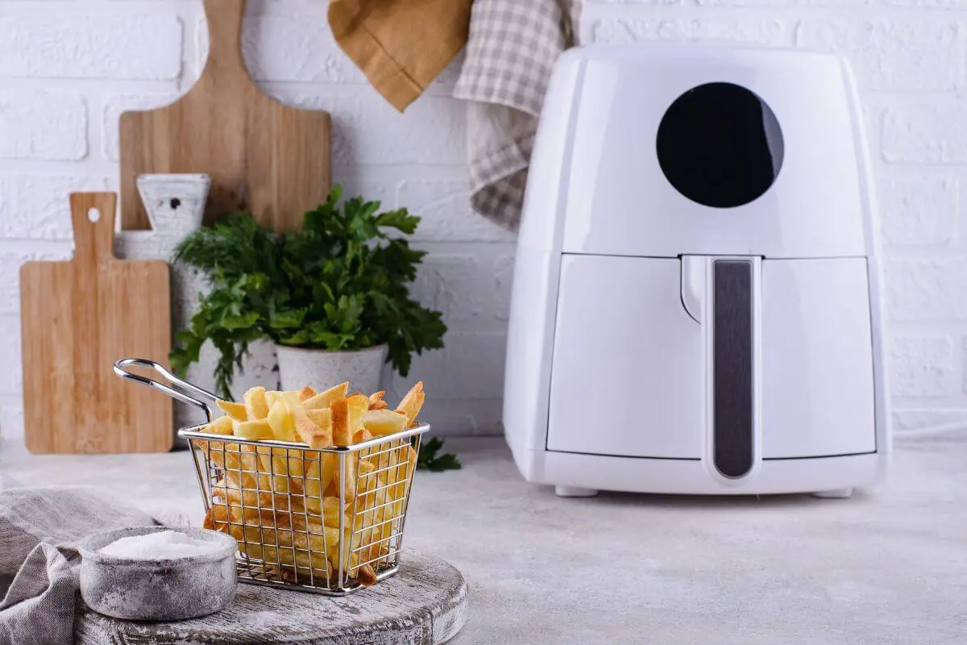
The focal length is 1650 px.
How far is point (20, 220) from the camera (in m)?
1.385
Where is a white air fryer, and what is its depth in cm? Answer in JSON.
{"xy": [697, 277], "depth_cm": 112.6}
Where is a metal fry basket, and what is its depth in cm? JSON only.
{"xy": [300, 498], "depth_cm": 84.3}
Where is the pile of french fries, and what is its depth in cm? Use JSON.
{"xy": [313, 479], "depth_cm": 83.4}
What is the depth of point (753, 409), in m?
1.124
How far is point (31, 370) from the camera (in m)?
1.320
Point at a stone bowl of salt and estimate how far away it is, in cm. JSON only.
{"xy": [159, 572], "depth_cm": 78.6}
